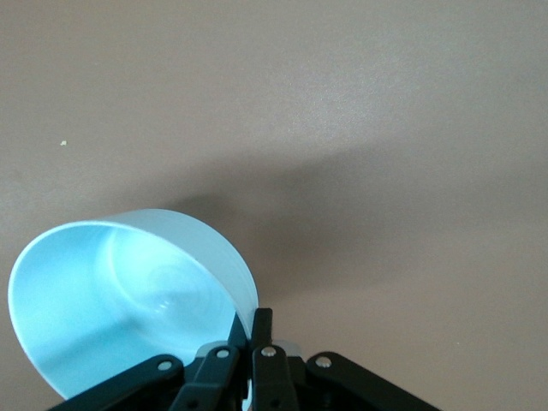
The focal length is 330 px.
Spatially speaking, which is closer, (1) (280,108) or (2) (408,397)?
(2) (408,397)

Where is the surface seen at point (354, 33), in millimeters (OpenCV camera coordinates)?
(61, -133, 253)

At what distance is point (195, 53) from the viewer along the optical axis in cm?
26.2

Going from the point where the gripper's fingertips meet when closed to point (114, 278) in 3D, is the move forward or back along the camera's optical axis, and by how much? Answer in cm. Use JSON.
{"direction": "forward", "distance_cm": 2.4}

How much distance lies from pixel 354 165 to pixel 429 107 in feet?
0.240

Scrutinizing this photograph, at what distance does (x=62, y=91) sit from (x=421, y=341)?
381 mm

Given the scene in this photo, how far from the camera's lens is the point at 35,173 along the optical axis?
28.8cm

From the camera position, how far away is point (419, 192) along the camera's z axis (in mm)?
275

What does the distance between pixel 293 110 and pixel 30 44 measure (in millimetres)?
220

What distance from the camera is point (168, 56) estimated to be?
263mm

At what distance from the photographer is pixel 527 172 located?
267mm

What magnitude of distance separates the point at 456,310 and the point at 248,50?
0.285m

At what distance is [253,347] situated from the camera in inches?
4.93

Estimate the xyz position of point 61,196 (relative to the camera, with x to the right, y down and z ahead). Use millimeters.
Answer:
(-190, -9, 291)

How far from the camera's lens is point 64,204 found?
292mm

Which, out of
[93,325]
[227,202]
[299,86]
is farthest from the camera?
[227,202]

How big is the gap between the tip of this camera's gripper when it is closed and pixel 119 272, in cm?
8.4

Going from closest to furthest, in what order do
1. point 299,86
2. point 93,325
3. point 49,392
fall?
point 93,325, point 299,86, point 49,392

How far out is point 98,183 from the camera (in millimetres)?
287

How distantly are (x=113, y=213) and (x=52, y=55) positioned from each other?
0.137m

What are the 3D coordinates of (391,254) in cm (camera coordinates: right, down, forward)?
(10.0, 4.1, 28.6)

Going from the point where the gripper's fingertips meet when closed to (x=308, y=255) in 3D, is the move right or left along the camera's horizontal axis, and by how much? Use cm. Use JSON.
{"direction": "right", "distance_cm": 3.9}

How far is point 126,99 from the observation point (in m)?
0.272

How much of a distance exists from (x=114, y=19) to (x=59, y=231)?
205 mm

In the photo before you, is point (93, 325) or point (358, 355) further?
point (358, 355)

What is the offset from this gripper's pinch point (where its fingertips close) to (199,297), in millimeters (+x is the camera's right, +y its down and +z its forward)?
(-33, -9, 23)

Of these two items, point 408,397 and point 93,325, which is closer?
point 408,397
